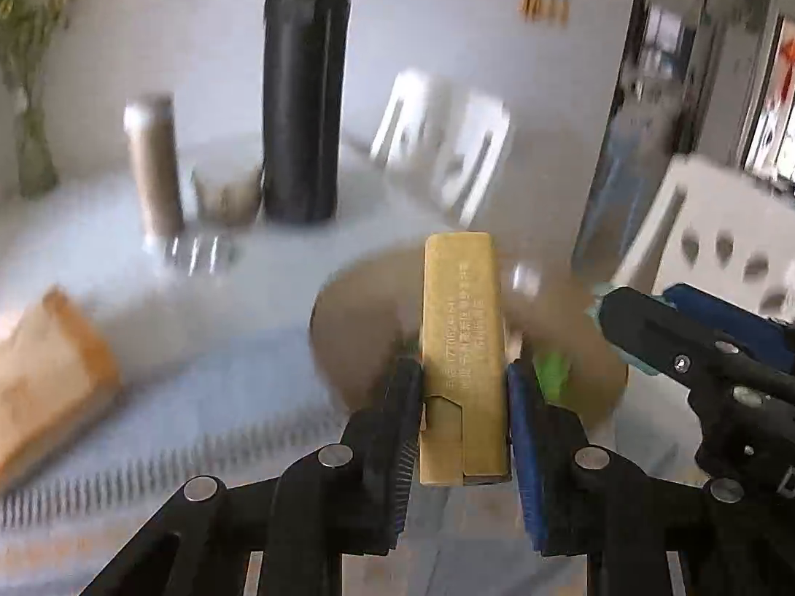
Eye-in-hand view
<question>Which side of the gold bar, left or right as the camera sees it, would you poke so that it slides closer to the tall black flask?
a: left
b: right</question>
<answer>b: right</answer>
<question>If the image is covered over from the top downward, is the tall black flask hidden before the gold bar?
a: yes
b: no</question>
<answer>a: yes</answer>
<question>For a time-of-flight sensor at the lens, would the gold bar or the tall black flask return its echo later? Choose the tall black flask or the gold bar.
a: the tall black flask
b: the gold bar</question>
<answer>a: the tall black flask</answer>
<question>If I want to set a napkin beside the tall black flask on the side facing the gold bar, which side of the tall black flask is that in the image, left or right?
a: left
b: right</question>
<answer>b: right</answer>
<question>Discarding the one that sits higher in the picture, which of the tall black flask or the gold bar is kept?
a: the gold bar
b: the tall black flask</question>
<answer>a: the gold bar</answer>
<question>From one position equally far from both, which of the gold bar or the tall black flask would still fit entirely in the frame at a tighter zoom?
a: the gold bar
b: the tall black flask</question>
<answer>a: the gold bar</answer>
